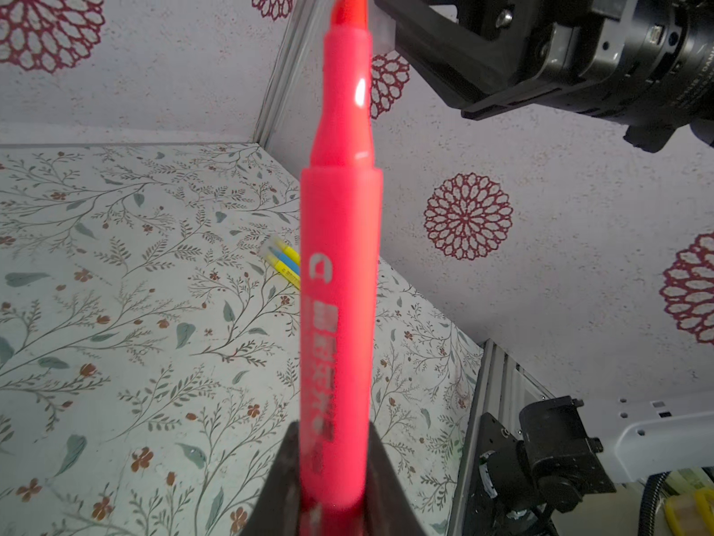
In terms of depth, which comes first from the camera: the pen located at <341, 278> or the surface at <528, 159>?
the pen located at <341, 278>
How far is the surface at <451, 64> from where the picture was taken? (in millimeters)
approximately 160 mm
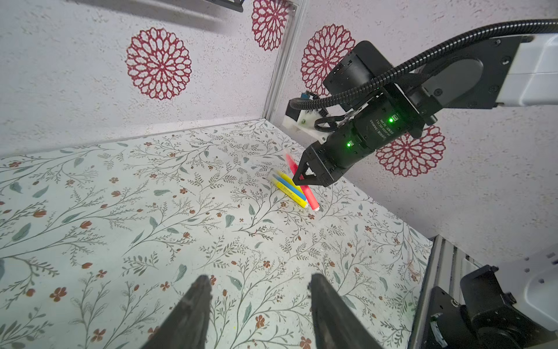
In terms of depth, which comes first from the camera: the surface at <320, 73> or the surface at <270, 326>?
the surface at <270, 326>
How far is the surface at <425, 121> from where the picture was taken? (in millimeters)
approximately 218 mm
